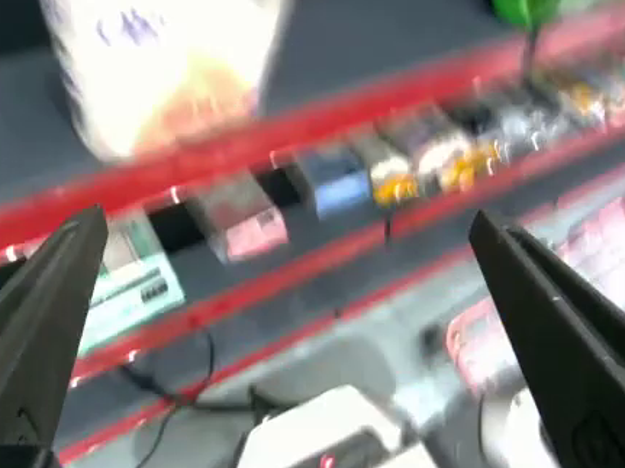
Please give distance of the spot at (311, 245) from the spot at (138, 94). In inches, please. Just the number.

22.0

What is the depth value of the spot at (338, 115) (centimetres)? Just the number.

44.3

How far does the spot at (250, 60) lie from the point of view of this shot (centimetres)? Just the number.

33.5

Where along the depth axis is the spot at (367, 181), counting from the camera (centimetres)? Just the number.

89.7

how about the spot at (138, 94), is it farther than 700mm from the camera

Nope

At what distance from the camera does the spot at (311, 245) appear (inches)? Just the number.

32.8

